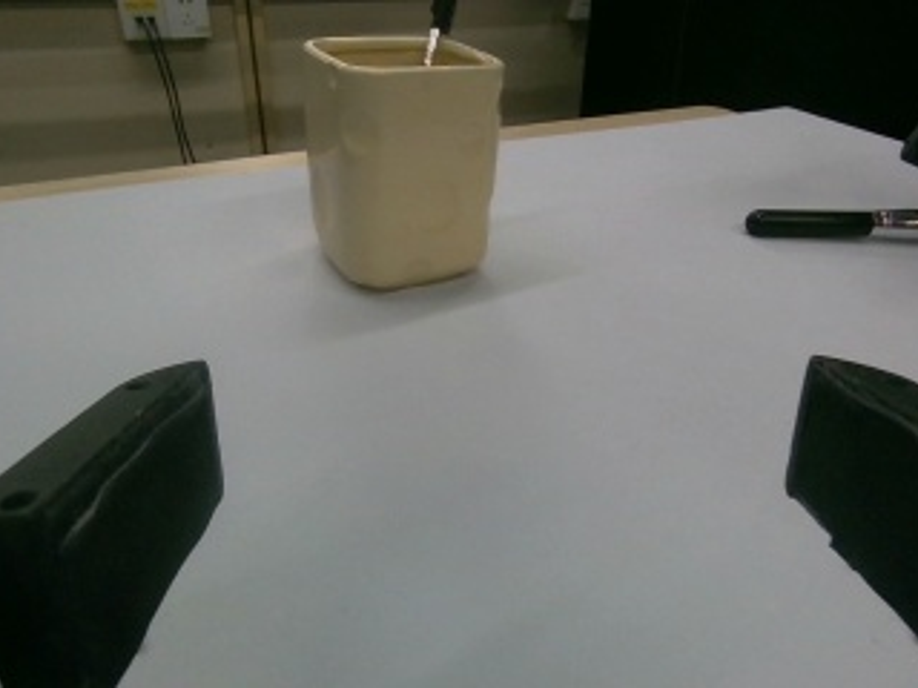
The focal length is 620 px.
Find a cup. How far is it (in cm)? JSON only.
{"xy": [403, 116], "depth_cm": 27.0}
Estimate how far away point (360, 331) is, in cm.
29.5
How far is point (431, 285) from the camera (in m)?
0.334
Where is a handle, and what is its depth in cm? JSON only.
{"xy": [770, 222], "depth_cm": 39.8}
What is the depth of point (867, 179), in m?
0.506
